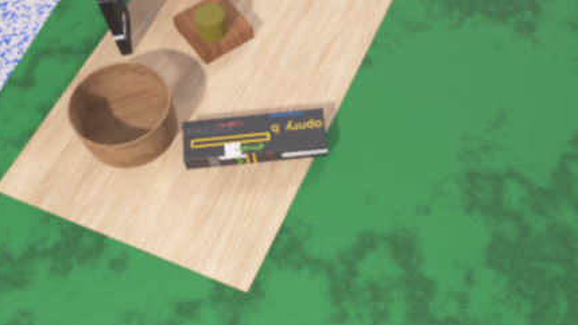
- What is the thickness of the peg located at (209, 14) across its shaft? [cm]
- 3 centimeters
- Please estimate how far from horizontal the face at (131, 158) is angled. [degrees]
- 86°
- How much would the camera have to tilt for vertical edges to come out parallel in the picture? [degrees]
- 59°
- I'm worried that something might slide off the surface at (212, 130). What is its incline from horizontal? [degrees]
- 0°
